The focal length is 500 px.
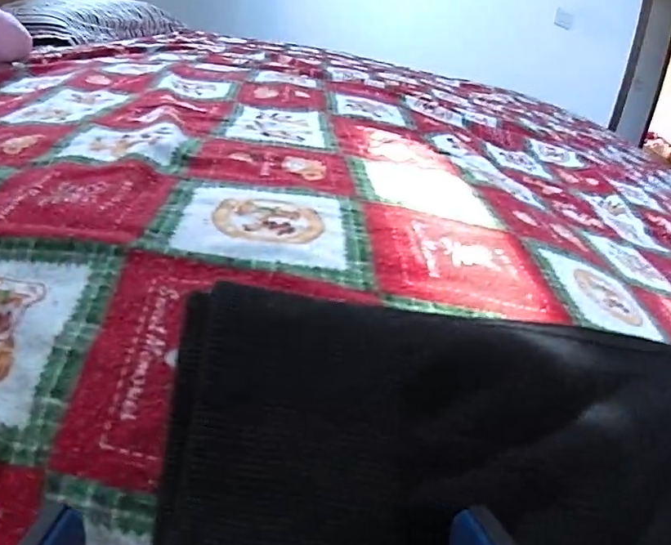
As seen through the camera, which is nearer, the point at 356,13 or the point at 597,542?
the point at 597,542

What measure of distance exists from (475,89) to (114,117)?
1.154 metres

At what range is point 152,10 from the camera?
1188 millimetres

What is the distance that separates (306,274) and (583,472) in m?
0.123

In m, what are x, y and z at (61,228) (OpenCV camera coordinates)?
(-0.113, -0.023, 0.188)

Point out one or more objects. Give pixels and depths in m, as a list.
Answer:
- bedspread (16, 225): 0.185 m

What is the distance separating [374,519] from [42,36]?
3.534 ft

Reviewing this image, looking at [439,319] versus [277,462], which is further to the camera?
[439,319]

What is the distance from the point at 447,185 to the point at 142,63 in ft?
1.663

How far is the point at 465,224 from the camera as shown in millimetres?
285

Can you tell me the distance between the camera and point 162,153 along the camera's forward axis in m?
0.283

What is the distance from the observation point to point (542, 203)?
0.419 metres

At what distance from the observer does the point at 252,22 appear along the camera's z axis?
6.891ft

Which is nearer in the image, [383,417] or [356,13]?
[383,417]

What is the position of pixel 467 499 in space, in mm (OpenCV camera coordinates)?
(33, 52, 107)

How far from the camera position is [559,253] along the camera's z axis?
0.958ft

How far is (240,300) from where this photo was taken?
0.426ft

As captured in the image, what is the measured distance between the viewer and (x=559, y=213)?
0.415 metres
